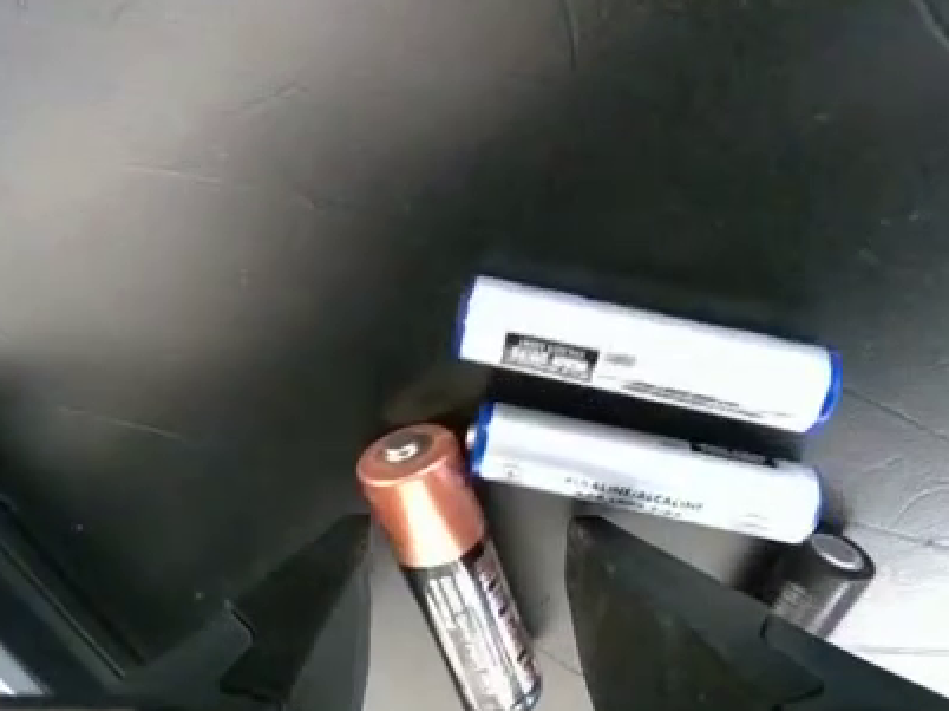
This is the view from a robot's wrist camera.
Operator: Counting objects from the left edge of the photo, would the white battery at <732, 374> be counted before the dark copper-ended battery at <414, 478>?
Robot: no
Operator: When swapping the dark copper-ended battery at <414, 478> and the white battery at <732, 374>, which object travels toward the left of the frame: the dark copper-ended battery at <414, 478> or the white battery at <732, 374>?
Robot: the white battery
